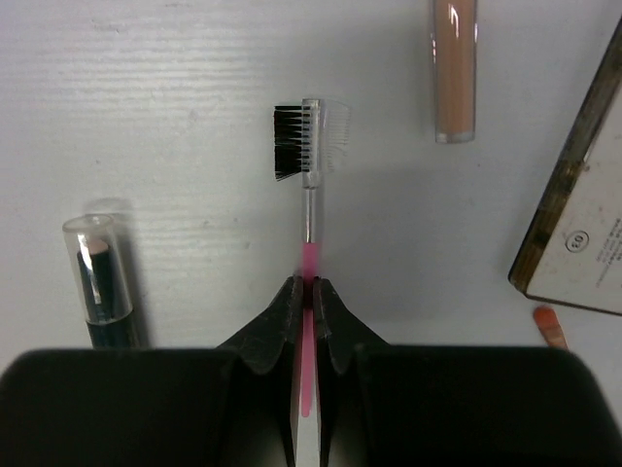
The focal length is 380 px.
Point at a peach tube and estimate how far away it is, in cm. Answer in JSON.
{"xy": [455, 68], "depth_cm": 11.7}
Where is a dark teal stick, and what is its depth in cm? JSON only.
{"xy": [97, 282], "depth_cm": 13.5}
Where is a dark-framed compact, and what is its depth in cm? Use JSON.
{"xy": [583, 224], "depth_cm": 13.5}
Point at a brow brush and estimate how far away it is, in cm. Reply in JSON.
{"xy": [307, 146], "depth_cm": 13.0}
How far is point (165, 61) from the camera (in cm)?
12.1
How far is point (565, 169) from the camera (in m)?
0.133
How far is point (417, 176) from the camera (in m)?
0.137
